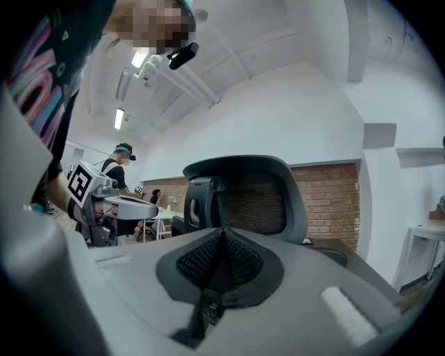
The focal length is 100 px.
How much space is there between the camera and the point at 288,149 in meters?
0.924

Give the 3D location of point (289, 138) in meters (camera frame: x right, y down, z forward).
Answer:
(0.674, -0.394, 0.931)

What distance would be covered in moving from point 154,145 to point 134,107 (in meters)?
1.348

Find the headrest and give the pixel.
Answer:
(257, 202)

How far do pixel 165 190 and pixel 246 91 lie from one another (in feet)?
8.267

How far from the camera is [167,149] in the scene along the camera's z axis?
2371 millimetres

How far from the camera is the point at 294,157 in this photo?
0.880 metres

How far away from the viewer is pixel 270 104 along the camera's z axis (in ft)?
3.643

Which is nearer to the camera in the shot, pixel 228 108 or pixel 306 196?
pixel 306 196

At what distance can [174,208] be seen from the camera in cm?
187.2

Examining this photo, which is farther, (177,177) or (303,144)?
(177,177)

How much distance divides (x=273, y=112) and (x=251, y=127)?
13.06 inches

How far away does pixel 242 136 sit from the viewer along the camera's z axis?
1.251 meters

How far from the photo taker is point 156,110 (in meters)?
2.169

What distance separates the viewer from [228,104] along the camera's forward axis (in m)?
1.516

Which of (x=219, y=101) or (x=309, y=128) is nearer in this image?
(x=309, y=128)

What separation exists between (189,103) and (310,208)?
2724 millimetres

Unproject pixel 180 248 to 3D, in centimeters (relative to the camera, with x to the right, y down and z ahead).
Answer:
(-3.2, 5.4, 6.7)
